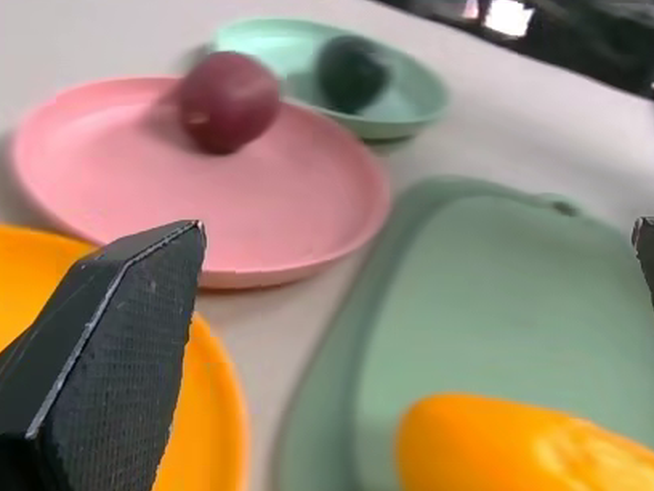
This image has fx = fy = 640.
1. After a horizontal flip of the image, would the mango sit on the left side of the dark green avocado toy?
yes
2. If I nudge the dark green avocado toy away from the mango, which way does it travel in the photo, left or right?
left
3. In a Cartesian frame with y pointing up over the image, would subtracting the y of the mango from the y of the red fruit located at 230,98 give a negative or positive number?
positive
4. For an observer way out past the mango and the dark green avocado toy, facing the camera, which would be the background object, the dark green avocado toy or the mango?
the mango
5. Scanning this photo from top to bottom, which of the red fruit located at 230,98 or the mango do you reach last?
the mango
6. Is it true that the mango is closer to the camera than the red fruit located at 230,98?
yes
